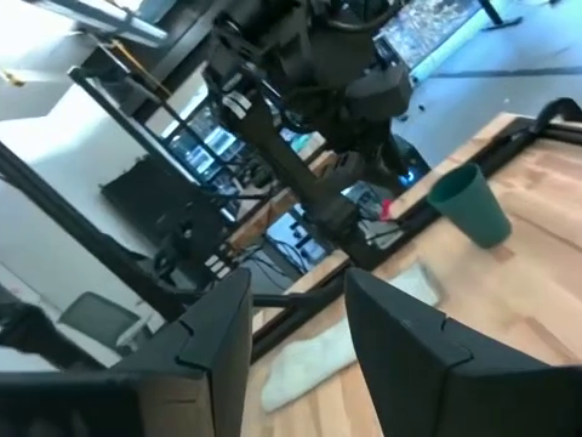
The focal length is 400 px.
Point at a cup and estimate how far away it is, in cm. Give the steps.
Location: (462, 198)
Edges: (447, 173), (489, 247)
Apparent span = sqrt((489 - 447)^2 + (247 - 173)^2) = 85 px
True span: about 12.2 cm
Depth = focal length * true span / apparent span = 400 * 12.2 / 85 = 57.4 cm
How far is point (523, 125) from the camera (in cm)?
69.5
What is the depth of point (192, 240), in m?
2.155
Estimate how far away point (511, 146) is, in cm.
68.9
